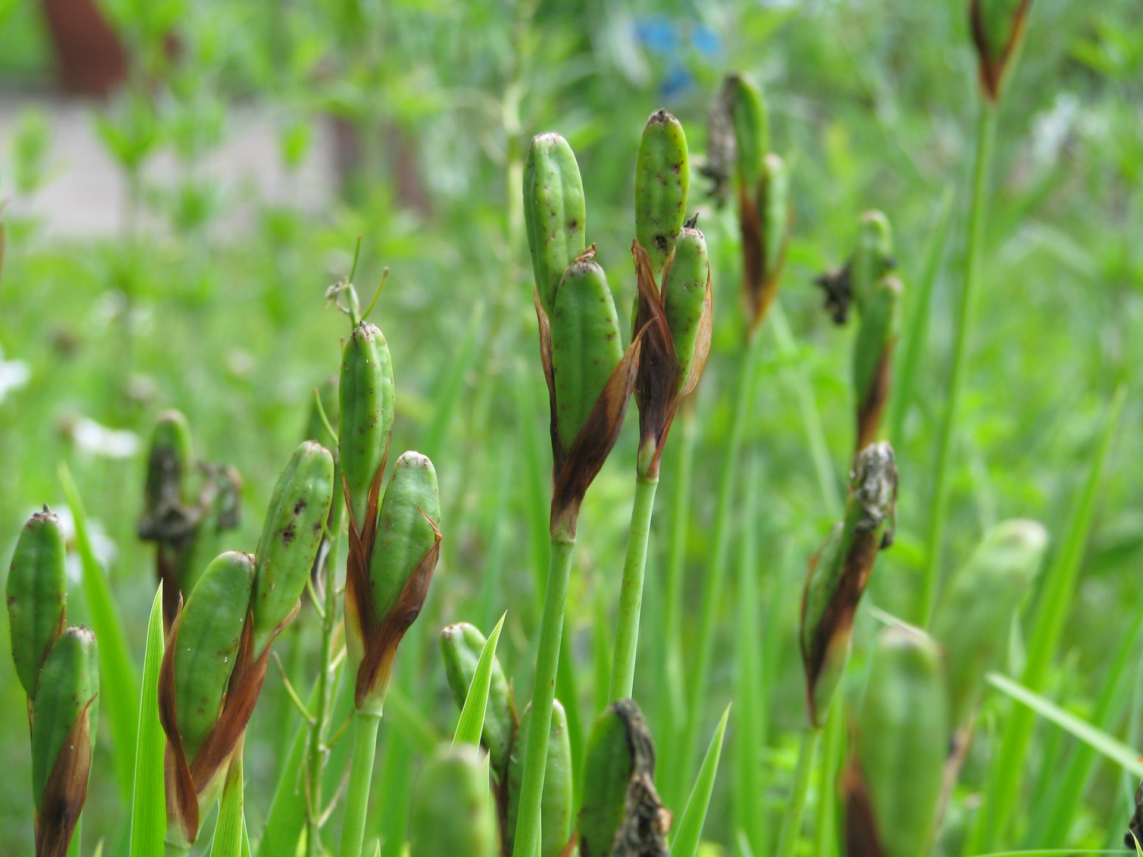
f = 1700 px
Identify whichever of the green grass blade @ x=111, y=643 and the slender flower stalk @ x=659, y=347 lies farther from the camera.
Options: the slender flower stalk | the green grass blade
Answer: the green grass blade
